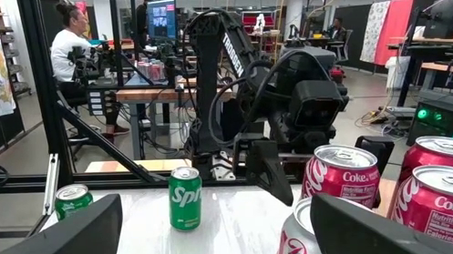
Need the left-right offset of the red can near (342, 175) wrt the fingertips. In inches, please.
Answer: right: 4.9 in
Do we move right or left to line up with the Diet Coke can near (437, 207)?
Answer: right
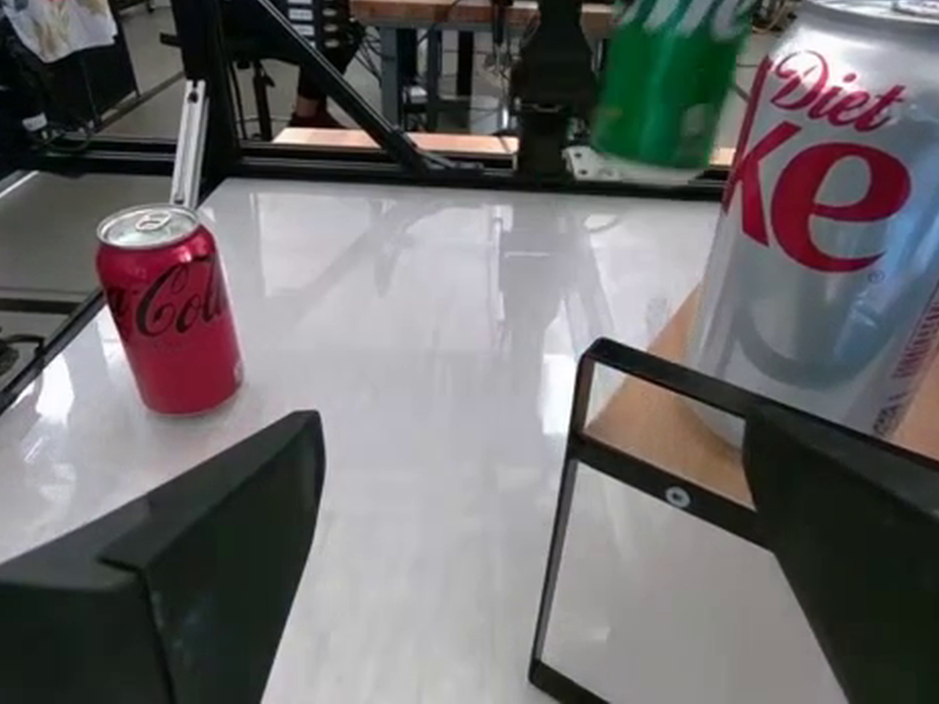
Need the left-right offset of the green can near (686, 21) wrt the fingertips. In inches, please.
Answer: right: 3.3 in
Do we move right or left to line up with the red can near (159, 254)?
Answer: left
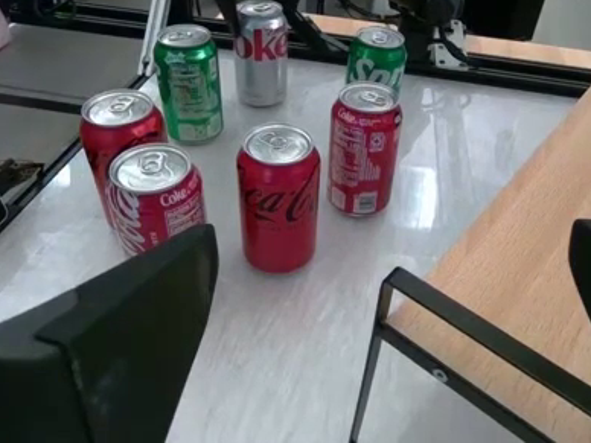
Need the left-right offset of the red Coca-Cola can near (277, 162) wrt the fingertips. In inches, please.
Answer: left: 2.5 in
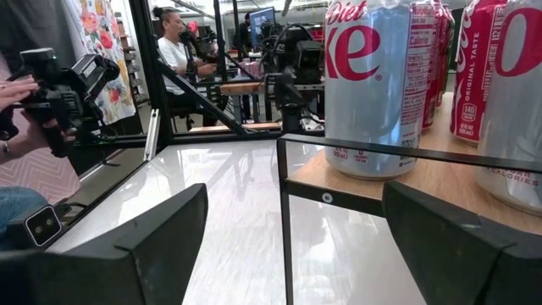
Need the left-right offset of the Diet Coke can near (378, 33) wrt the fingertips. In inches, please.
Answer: right: 1.9 in
